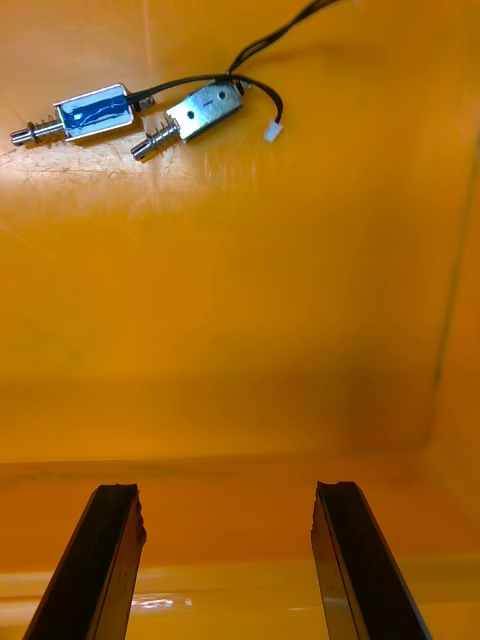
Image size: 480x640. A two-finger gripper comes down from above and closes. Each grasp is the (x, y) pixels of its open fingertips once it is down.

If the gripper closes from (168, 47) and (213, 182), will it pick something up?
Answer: Yes

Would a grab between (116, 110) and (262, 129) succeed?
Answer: No

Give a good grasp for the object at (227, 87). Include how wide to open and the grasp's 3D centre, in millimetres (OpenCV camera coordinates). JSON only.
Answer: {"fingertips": [[170, 77], [213, 157]], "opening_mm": 37, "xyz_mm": [-16, -83, 170]}

